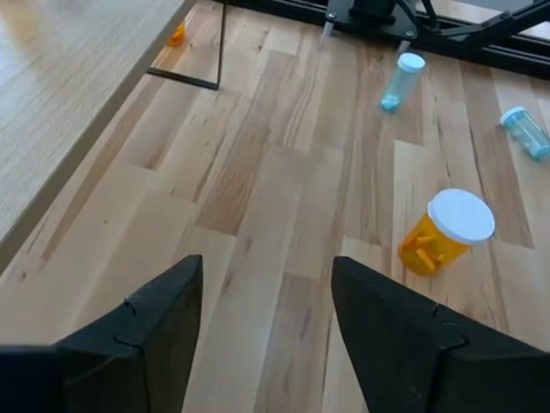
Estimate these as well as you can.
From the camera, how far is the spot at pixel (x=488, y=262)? ~345 mm
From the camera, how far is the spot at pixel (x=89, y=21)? ~215 mm
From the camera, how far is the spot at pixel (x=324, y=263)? ~315 mm
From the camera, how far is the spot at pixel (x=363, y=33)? ~526 mm
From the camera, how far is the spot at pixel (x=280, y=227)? ~328 mm
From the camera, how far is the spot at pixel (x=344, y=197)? ~360 mm
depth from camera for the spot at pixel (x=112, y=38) ~209 mm
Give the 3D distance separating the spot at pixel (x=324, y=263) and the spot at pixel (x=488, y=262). ~150 mm
